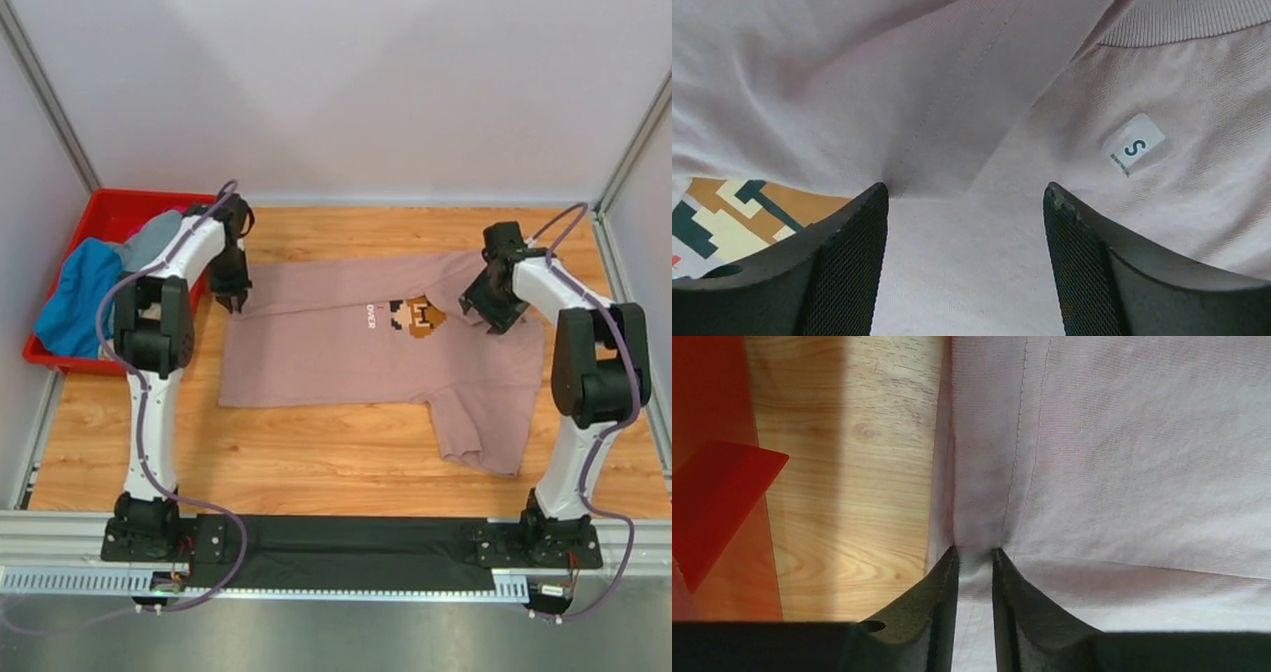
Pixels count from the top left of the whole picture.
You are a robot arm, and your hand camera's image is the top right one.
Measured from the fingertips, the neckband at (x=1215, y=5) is 97 mm away.
